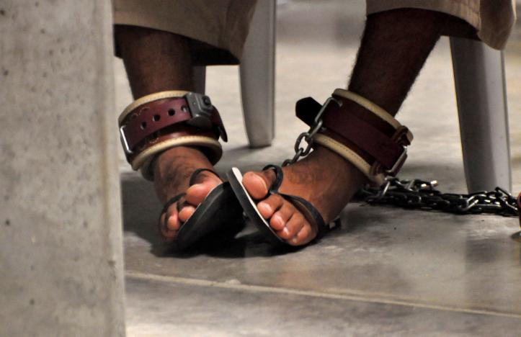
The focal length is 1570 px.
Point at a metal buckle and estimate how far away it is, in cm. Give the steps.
Location: (199, 110)
Edges: (194, 92), (205, 128)
Size in pixels = √((205 - 194)² + (128 - 92)²) = 38 px
Real size ≈ 4.7 cm
Distance = focal length · real size / size in pixels = 1570 · 4.7 / 38 = 194.2 cm
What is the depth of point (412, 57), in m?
1.93
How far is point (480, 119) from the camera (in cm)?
216.4
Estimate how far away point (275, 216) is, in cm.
181.9
